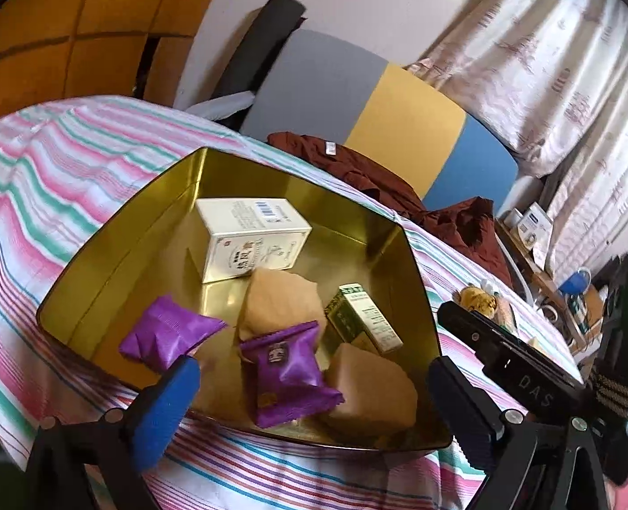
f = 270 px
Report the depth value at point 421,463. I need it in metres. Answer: around 0.165 meters
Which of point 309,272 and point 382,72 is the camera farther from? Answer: point 382,72
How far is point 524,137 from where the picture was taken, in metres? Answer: around 0.879 meters
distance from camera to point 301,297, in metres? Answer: around 0.203 meters
